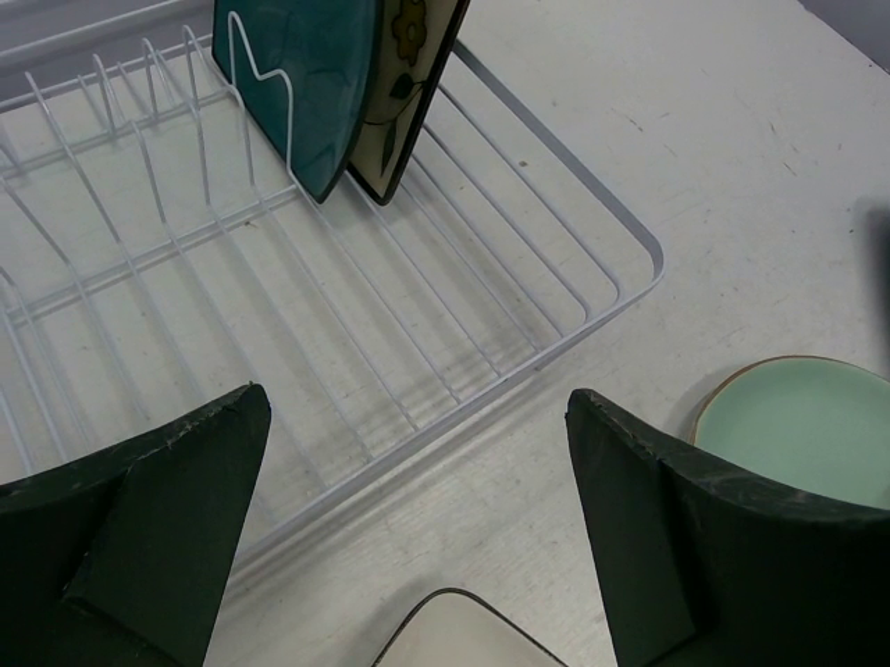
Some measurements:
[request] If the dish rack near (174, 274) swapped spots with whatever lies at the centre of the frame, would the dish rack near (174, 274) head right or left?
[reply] Right.
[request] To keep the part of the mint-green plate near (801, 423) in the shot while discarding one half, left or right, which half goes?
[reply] Left.
